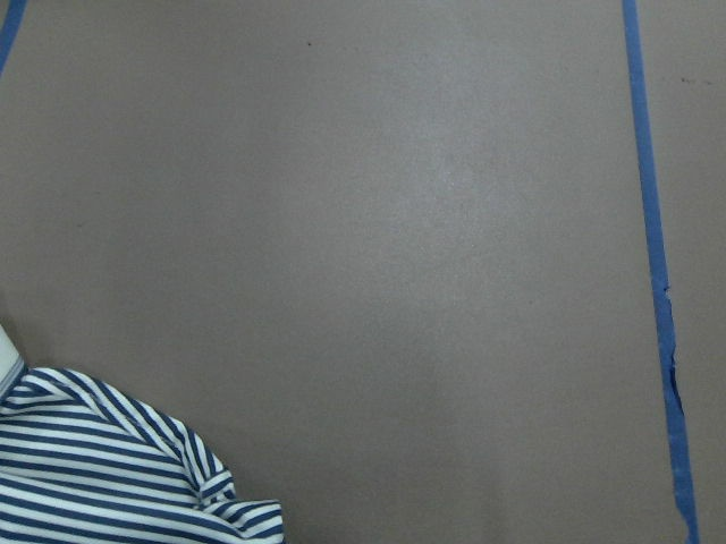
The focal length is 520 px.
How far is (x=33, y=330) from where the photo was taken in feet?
0.881

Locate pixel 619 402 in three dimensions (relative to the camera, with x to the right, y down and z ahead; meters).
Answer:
(0.134, 0.070, 0.275)

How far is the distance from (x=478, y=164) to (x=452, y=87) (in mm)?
56

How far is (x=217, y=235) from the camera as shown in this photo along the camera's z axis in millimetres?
291

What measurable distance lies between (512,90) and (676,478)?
240mm

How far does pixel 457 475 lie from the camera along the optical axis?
259 mm

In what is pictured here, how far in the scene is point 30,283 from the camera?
10.85 inches

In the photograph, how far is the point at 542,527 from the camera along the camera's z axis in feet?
0.831

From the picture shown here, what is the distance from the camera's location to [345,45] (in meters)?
0.338

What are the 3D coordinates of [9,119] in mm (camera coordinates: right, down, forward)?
(-207, -88, 304)

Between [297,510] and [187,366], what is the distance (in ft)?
0.293

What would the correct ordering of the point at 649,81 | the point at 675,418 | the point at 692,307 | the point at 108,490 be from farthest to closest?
the point at 649,81
the point at 692,307
the point at 675,418
the point at 108,490

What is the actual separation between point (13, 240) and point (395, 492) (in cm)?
24.1

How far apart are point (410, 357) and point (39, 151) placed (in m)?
0.240

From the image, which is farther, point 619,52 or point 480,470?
point 619,52

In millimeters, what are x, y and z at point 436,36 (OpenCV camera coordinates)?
(47, -153, 344)

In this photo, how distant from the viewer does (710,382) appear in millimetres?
281

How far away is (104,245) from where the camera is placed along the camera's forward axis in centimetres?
28.5

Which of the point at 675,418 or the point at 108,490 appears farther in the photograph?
the point at 675,418

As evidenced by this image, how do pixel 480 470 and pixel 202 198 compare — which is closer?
pixel 480 470

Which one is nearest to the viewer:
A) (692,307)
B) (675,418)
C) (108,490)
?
(108,490)

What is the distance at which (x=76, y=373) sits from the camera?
10.09 inches
